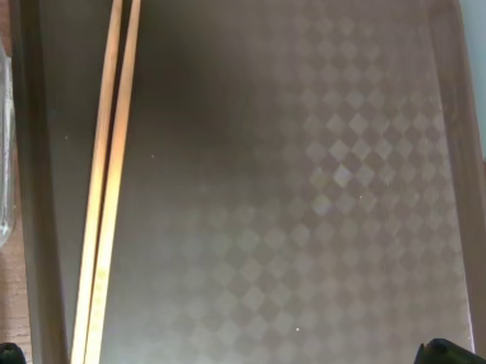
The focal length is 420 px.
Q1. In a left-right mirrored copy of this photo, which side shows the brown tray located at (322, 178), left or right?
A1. left

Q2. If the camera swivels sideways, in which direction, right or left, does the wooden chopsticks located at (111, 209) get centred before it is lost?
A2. left

